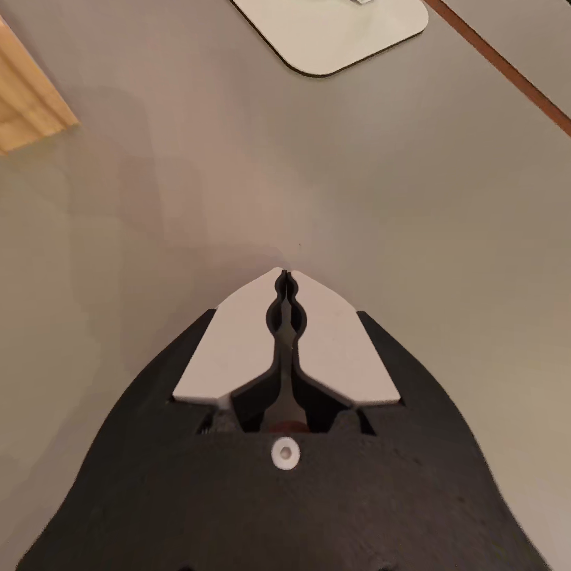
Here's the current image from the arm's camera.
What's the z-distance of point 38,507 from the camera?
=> Around 0.110 meters.
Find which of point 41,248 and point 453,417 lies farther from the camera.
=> Point 41,248, by depth.
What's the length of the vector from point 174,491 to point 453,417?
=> They're about 0.066 meters apart.
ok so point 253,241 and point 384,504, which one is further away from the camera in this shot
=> Point 253,241 sits farther back.
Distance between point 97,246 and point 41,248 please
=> Around 0.029 meters.
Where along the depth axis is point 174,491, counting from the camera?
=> Roughly 0.045 meters from the viewpoint.
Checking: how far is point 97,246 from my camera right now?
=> Looks like 0.142 meters.
